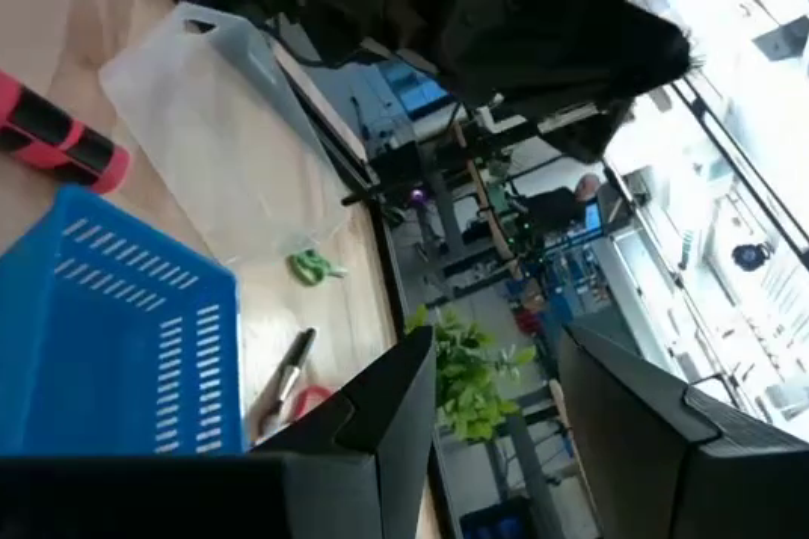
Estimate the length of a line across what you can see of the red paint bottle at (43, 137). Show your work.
Real span ~ 3.5 cm
Edge pixels: (27, 163), (62, 109)
Apparent span = sqrt((62 - 27)**2 + (163 - 109)**2) = 64 px
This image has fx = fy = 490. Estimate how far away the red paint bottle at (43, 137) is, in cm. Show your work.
Depth = focal length * real span / apparent span = 490 * 3.5 / 64 = 26.8 cm
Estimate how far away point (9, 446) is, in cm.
16.3
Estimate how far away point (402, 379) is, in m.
0.08
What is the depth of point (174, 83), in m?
0.44
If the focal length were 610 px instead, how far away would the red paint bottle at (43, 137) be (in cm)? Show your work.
Depth = focal length * real span / apparent span = 610 * 3.5 / 64 = 33.4 cm
